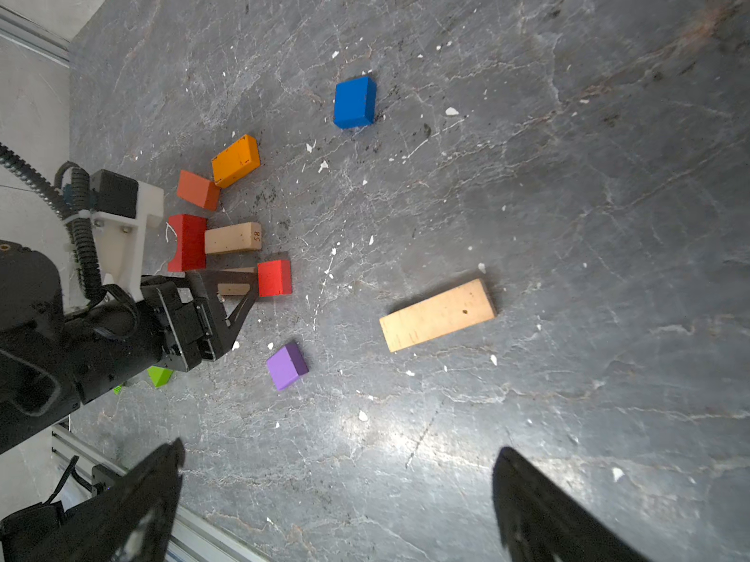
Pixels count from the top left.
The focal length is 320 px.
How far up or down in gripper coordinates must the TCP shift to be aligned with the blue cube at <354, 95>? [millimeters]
It's 96mm up in the gripper's frame.
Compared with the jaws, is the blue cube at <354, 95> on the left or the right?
Right.
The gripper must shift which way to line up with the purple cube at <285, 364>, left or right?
Confirmed: left.
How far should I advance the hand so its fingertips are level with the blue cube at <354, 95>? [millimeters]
222mm more.
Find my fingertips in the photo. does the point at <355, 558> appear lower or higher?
In the photo, the point at <355, 558> appears lower than the fingertips.
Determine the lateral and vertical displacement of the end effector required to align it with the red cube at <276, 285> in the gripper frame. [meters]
Go 0.053m to the left and 0.049m down.
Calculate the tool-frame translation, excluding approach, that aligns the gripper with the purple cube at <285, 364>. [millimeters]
Go 44mm to the left and 105mm down.
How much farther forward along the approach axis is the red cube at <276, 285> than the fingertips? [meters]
Estimated 0.200m.
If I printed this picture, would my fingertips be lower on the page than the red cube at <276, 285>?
Yes.
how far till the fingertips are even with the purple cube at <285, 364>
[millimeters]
162mm in the pointing direction.
